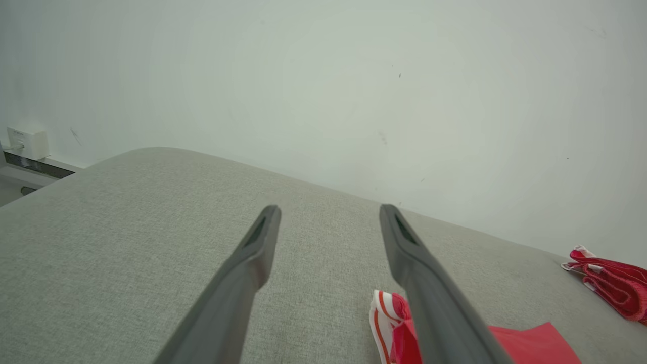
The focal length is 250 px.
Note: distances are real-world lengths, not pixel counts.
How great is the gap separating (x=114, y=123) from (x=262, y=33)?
499mm

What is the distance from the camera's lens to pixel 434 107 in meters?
0.640

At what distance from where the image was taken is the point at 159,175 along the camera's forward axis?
347 mm

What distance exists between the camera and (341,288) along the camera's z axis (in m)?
0.244

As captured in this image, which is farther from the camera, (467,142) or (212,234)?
(467,142)

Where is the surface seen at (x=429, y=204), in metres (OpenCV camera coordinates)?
(0.335, 0.083, 0.766)

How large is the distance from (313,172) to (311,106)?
0.625 ft

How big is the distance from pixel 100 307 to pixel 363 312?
0.683 ft

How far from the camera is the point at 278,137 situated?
2.256ft

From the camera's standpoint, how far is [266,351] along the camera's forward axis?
0.597ft

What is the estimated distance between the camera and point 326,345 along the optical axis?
195 mm

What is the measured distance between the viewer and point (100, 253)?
0.689 ft

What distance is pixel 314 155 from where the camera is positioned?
2.322 ft

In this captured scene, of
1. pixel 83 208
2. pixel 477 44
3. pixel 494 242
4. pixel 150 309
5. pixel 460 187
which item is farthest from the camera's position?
pixel 460 187

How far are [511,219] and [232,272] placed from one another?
95.7 centimetres

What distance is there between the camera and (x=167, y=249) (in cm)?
23.2

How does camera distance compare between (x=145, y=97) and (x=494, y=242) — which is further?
(x=145, y=97)

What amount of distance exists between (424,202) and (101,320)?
0.761 meters

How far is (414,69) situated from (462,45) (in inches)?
4.75

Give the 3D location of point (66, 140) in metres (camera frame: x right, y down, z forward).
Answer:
(-0.777, -0.115, 0.716)

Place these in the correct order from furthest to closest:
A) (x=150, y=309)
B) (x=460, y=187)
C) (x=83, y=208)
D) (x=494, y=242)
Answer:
1. (x=460, y=187)
2. (x=494, y=242)
3. (x=83, y=208)
4. (x=150, y=309)

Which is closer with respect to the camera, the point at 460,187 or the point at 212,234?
the point at 212,234

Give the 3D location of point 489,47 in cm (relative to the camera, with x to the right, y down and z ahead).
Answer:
(40.1, -31.4, 57.5)
